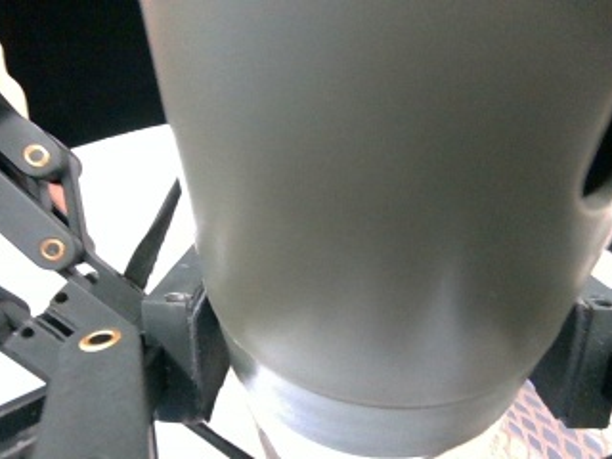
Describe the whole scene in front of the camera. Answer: A large, smooth grey object shaped like a cup fills most of the view, with black gripper parts on either side of it. The linkage on the left has brass-coloured rings at its joints. Behind it are a bright white surface, a dark area at the top left and a patterned patch at the lower right.
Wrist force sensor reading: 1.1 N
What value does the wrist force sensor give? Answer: The wrist force sensor reads 1.1 N.
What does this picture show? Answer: It shows a close-up of a grey, tapered, cup-like object between the black jaws of a gripper.
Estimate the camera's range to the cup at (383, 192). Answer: 0.041 meters
